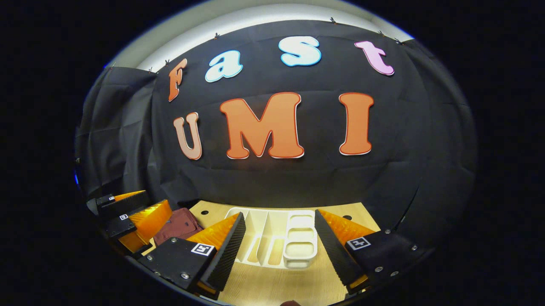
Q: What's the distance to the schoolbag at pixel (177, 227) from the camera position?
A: Roughly 44.0 cm.
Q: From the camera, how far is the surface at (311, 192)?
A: Roughly 63.1 cm.
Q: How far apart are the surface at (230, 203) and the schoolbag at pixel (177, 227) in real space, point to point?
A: Roughly 40.9 cm.
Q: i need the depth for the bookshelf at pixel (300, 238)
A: Roughly 34.4 cm.
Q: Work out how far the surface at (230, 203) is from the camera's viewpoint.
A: Roughly 80.9 cm.
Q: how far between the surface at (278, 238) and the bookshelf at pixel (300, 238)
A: Roughly 20.4 cm.
